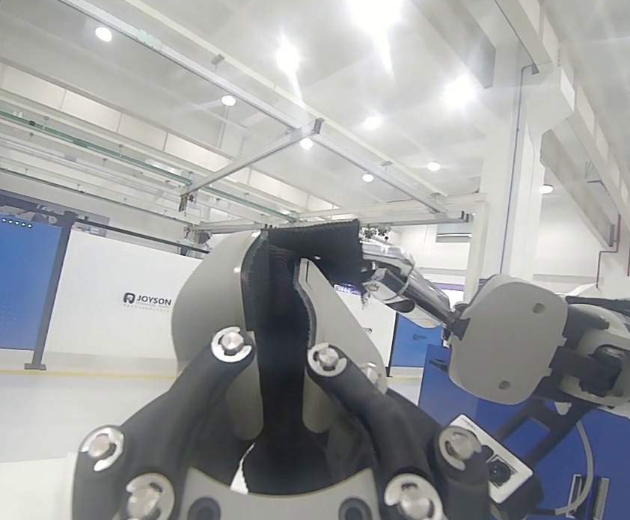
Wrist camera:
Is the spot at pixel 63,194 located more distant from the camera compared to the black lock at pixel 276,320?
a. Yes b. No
a.
